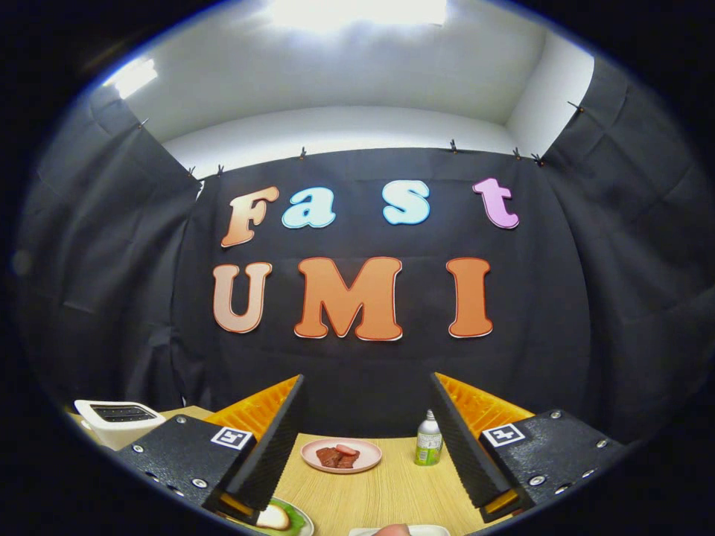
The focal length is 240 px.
(1) Not the pixel distance, the real one: how far is the small green bottle at pixel (429, 439) from point (517, 331)? Measure in mm.
Solution: 513
(2) What distance separates the small green bottle at pixel (429, 439) from the camera? Measure in mm.
Solution: 349
(3) I want to know how far point (389, 204) is from point (184, 184). Measure in mm.
Solution: 1189
(4) If you measured straight from point (304, 339) to point (216, 175) with a ruler, what would you get? Measure in mm.
Solution: 1207
(5) Kindly provide the distance between point (337, 316) and point (468, 310). Measure in mm.
Solution: 425
(6) depth of point (468, 310)
Measure in mm.
Solution: 713
